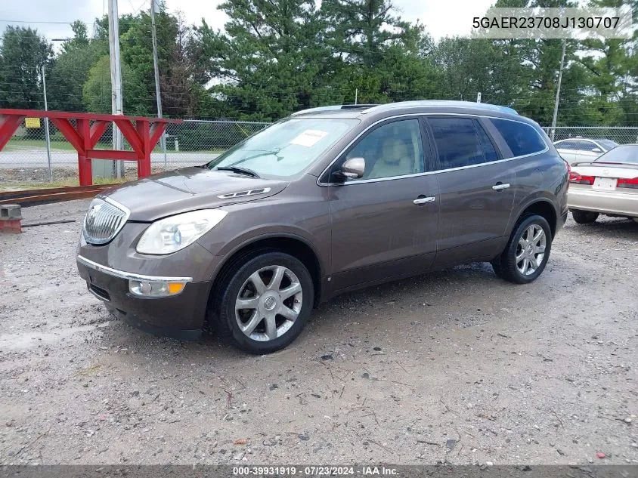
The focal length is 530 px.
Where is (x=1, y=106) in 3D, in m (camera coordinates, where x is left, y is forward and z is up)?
(21.93, 36.52, 9.13)

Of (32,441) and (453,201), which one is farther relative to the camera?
(453,201)

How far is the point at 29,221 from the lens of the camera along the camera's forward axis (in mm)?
7976

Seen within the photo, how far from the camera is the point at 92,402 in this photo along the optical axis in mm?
3153

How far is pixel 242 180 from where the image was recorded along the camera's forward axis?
395 centimetres

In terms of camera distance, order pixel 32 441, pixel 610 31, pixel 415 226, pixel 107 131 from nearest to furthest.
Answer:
pixel 32 441 < pixel 415 226 < pixel 107 131 < pixel 610 31

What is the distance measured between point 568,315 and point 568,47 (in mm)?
49413

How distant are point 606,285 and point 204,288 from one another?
446cm

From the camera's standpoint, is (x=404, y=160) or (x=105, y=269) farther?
(x=404, y=160)

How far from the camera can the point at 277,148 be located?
177 inches

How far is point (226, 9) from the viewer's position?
41538 mm

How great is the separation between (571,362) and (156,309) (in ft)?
9.54

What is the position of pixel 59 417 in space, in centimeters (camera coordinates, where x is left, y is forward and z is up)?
(147, 300, -101)

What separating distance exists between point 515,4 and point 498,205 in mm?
52507

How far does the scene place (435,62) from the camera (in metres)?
55.1

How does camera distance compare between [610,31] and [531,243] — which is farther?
[610,31]

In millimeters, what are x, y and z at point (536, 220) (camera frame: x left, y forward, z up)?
(-2242, 5455, 195)

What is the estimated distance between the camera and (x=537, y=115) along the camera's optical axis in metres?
47.8

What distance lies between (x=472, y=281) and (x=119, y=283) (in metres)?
3.69

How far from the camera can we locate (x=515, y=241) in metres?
5.31

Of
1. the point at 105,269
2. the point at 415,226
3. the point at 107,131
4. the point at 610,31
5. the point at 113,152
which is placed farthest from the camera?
the point at 610,31

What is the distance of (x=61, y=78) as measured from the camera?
139ft

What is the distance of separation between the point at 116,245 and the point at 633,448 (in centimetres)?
326
